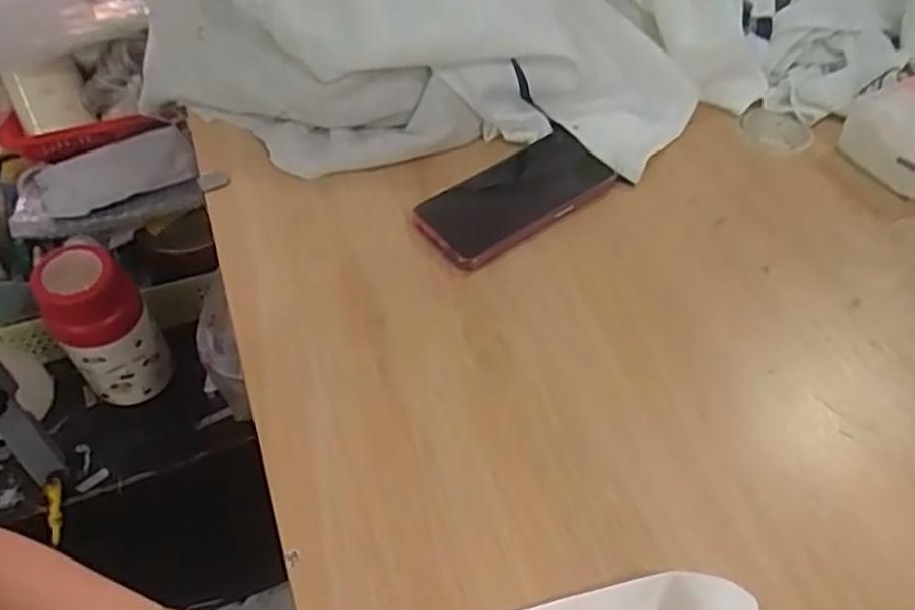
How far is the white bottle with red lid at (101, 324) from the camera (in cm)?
82.6
